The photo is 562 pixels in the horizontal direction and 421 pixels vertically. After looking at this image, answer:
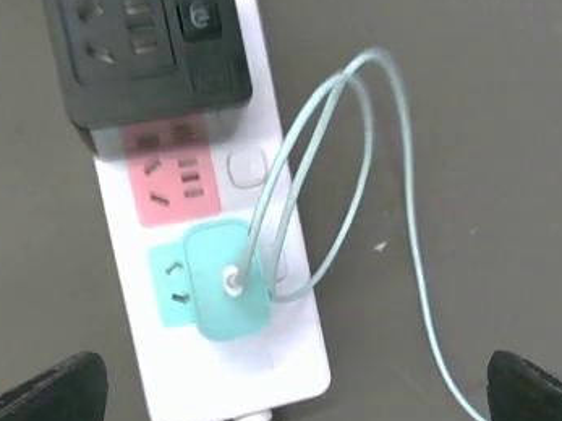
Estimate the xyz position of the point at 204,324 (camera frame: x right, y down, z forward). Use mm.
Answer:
(-27, 41, 225)

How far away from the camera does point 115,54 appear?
0.676 ft

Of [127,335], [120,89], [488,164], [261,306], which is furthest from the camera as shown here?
[488,164]

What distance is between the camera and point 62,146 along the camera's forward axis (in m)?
0.29

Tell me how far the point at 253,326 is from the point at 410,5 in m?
0.19

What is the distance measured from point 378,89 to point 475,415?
0.563ft

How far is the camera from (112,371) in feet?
0.92

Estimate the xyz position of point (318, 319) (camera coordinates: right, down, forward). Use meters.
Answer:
(0.018, 0.053, 0.302)

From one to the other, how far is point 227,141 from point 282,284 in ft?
0.21

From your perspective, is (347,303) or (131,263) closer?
(131,263)

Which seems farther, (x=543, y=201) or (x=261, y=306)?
(x=543, y=201)

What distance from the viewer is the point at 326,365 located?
27.1 cm

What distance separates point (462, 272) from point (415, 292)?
1.09 inches

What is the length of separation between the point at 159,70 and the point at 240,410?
0.14 metres

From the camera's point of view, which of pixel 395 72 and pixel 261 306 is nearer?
pixel 261 306

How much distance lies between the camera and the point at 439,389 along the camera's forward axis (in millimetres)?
312

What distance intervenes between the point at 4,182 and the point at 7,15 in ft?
0.23

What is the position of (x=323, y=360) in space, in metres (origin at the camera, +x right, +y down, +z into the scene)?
(0.018, 0.065, 0.271)

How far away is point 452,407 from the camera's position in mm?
313

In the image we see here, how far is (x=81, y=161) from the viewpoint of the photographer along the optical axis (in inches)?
11.31

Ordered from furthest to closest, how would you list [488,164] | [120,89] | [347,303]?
[488,164]
[347,303]
[120,89]

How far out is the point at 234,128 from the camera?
0.25 meters

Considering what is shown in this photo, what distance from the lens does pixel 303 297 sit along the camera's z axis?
27.1cm
